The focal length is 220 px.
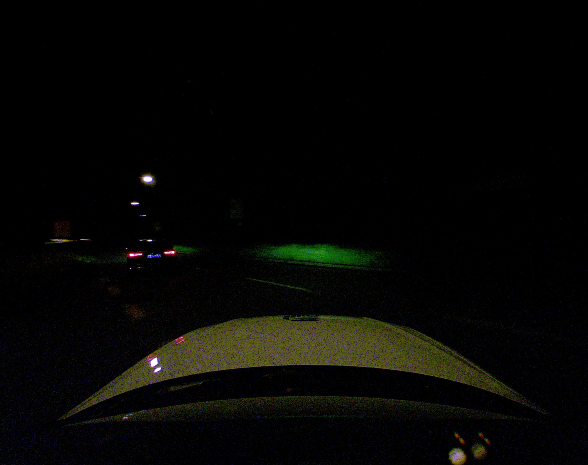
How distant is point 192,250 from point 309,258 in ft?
51.1

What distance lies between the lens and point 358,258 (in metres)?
9.19

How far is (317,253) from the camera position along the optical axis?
10.6 m

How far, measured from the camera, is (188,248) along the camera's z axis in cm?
2399

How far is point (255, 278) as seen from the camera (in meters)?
7.77

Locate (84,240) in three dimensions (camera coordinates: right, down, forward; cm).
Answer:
(-7171, 296, 7402)

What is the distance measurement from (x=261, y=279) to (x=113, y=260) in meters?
16.7

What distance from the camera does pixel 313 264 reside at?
34.7 ft

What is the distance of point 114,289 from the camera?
6.93 metres

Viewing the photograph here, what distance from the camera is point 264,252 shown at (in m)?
13.9

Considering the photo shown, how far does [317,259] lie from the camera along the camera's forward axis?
10.7 metres

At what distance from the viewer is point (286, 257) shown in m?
12.3

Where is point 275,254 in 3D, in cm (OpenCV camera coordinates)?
(-136, 134, 1293)

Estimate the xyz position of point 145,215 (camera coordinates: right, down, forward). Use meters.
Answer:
(-41.68, -4.17, 59.92)
